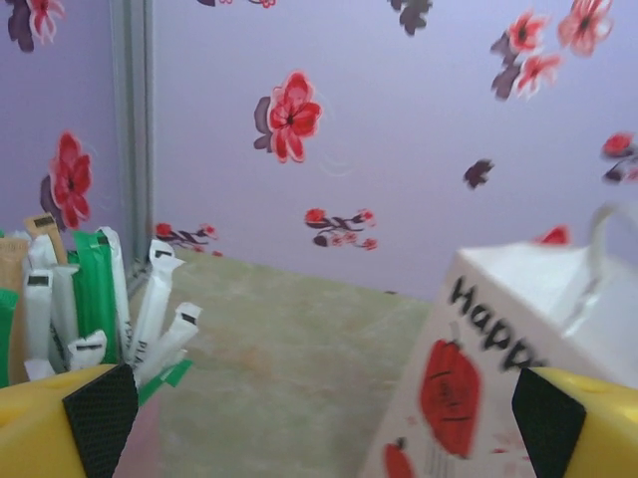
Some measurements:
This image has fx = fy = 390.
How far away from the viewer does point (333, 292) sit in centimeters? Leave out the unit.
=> 60.6
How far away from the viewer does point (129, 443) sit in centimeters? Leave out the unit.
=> 20.5
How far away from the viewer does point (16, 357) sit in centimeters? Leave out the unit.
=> 18.9
